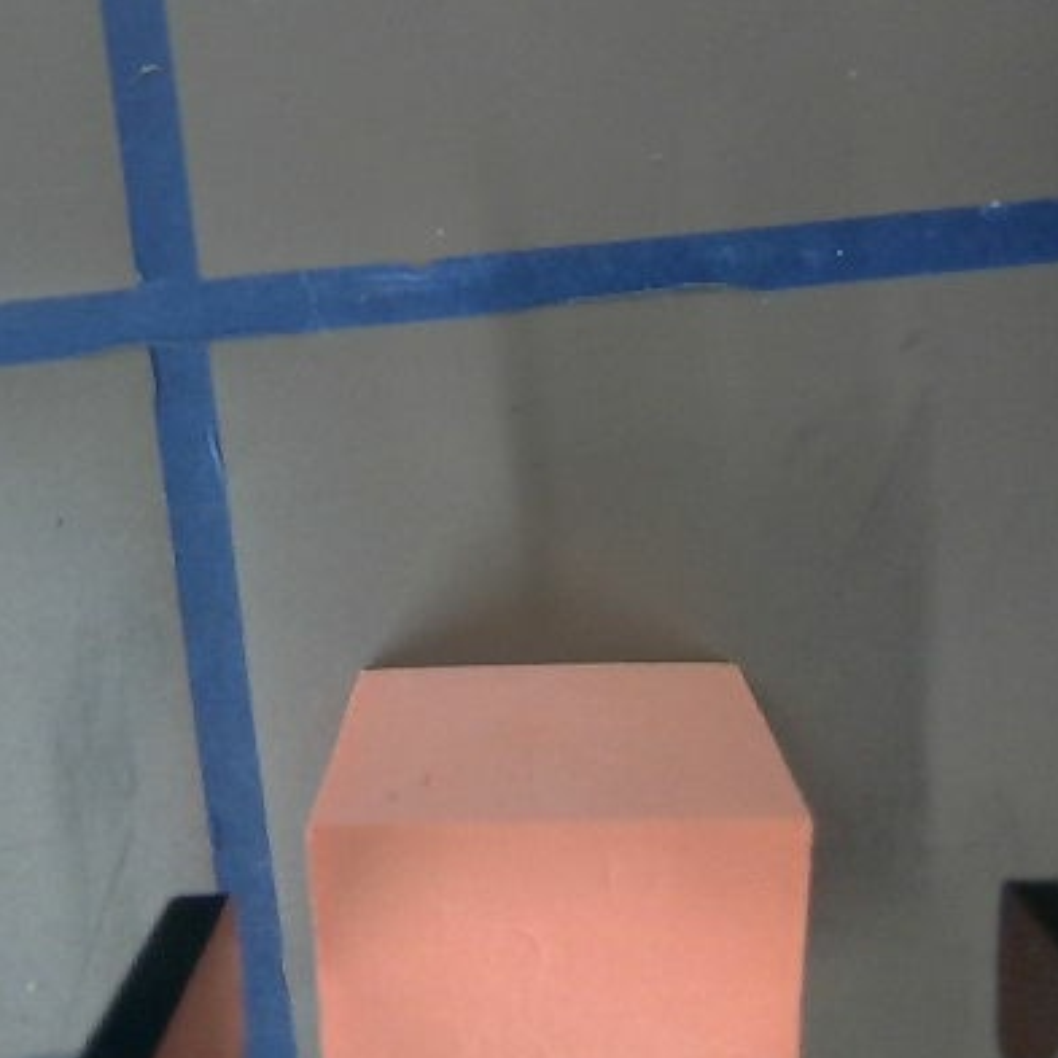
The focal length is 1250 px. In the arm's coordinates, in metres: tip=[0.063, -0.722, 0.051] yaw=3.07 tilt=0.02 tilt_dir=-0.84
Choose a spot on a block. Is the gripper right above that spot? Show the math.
Block: pixel (561, 852)
Where the gripper would land: (610, 917)
Offset right in the picture ≈ -0.006 m
Offset up in the picture ≈ 0.014 m
Picture right, in the arm's axes = (cos(yaw), sin(yaw)) = (cos(3.07), sin(3.07)) = (-0.997, 0.072)
Picture up, in the arm's axes = (-sin(yaw), cos(yaw)) = (-0.072, -0.997)
Move = offset right * picture right + offset up * picture up = -0.006 * (-0.997, 0.072) + 0.014 * (-0.072, -0.997) = (0.005, -0.014) m
Target = tip + move = (0.063, -0.722) + (0.005, -0.014) = (0.068, -0.736) m
Length of the move = sqrt(0.005^2 + (-0.014)^2) = 0.015 m
Lined up (within 0.02 m)? 0.015 < 0.02, so yes
